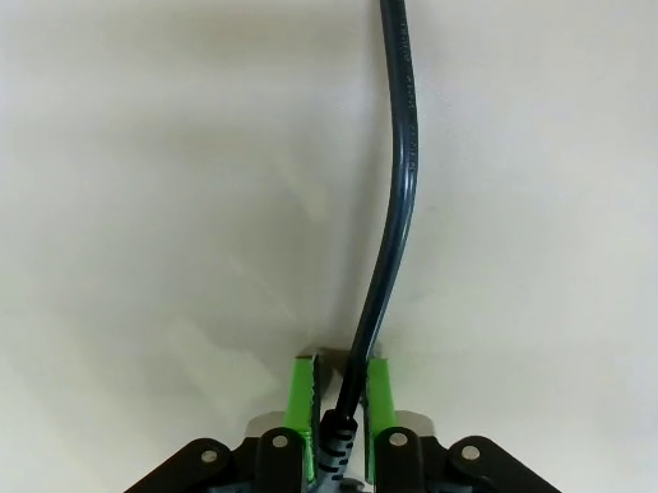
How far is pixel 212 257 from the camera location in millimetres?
136

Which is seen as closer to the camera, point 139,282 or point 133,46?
point 133,46

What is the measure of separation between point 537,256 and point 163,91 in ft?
0.41

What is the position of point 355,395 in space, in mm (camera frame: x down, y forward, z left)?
(46, 140, -8)

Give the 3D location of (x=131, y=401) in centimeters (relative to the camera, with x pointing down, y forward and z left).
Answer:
(5.7, 15.4, 7.3)

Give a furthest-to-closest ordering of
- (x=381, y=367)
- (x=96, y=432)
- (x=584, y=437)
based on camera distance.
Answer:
(x=584, y=437) → (x=96, y=432) → (x=381, y=367)

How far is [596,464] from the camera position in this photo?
0.622 ft

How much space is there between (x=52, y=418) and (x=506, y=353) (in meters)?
0.18

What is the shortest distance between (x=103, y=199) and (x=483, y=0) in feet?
0.41

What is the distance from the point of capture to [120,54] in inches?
4.43

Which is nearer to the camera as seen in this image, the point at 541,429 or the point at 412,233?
the point at 412,233

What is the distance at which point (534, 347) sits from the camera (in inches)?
6.19

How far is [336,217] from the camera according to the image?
0.440 feet

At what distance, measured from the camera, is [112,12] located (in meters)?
0.11

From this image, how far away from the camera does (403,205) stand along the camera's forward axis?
124 mm

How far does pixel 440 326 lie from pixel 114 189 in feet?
0.37

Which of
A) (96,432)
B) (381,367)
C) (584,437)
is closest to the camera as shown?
(381,367)

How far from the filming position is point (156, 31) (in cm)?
11.1

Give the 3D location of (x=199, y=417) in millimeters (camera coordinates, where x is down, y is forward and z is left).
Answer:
(63, 158, 48)

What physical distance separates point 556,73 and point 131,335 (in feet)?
0.52

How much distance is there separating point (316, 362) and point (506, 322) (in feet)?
0.22

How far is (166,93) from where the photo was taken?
0.387 feet

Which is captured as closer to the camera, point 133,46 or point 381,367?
point 133,46
